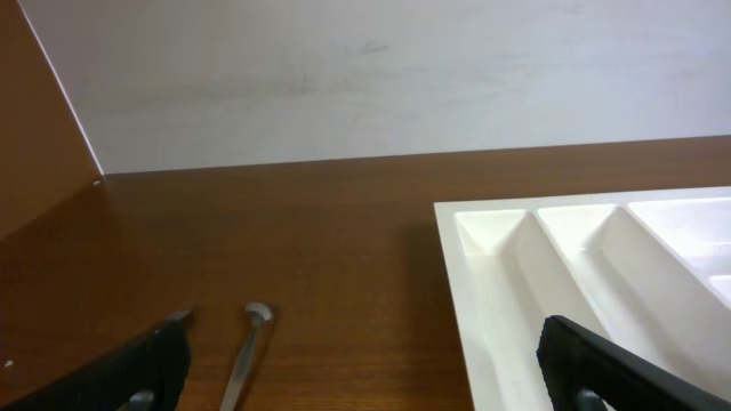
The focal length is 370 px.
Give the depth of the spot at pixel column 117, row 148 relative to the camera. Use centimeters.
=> Approximately 63.1 centimeters.
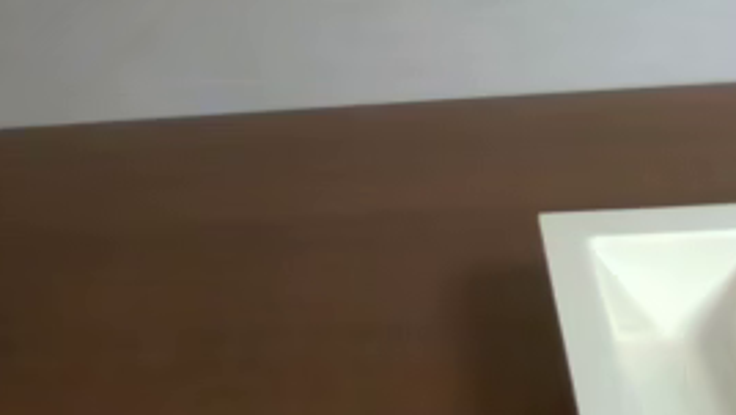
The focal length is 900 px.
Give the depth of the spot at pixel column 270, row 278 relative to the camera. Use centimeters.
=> Approximately 44.8 centimeters.
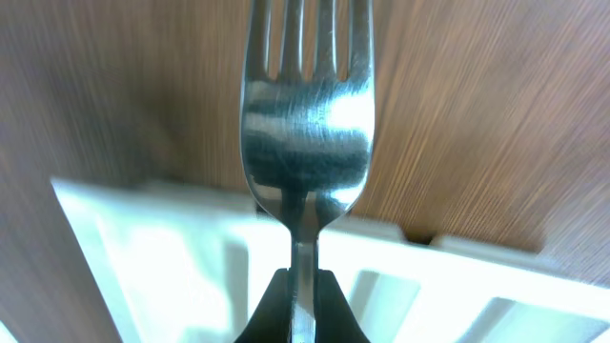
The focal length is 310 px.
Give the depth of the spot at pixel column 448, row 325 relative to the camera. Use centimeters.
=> Approximately 26.5 centimeters.
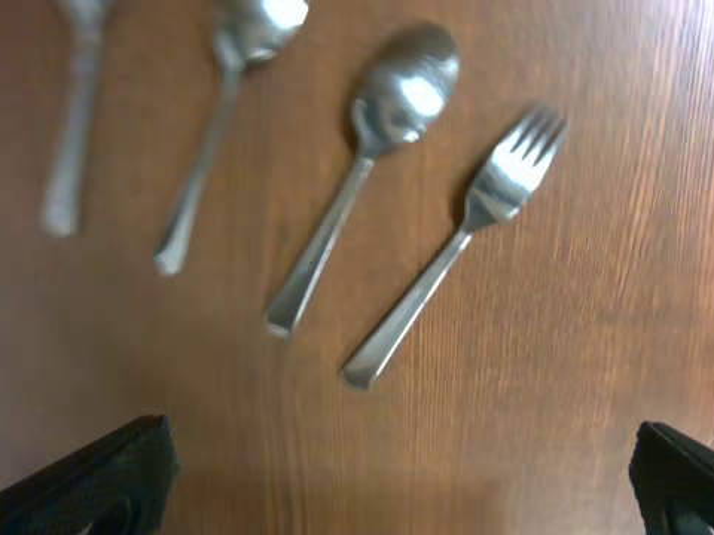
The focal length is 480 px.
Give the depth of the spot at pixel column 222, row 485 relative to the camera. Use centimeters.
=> Approximately 33.0 centimeters.
